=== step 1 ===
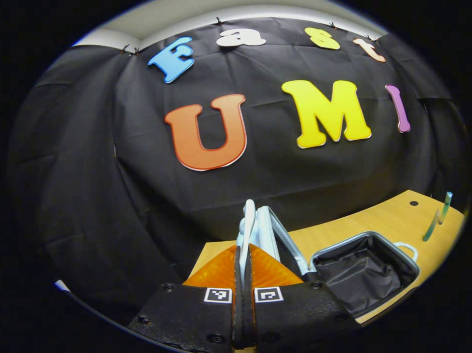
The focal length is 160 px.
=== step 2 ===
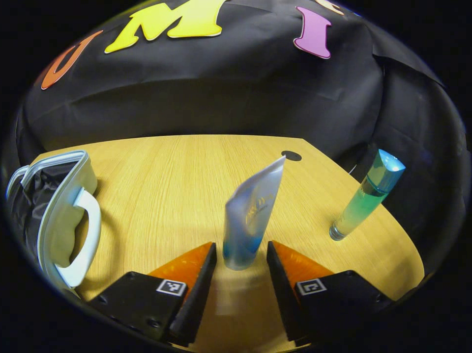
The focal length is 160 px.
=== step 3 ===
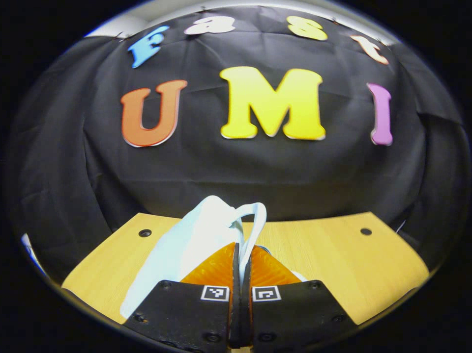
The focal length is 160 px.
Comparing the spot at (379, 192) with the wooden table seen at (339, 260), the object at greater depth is the spot at (379, 192).
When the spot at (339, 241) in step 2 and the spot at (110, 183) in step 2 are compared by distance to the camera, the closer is the spot at (339, 241) in step 2.
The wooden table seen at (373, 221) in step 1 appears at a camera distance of 39.8 centimeters.
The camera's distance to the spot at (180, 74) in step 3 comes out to 45.8 centimeters.
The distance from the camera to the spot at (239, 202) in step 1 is 52.7 centimeters.
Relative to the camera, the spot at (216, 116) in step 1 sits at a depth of 51.2 centimeters.
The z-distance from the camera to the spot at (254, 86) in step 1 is 48.3 centimeters.
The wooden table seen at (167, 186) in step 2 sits 22.4 centimeters from the camera.
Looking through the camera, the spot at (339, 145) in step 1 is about 45.6 centimeters away.
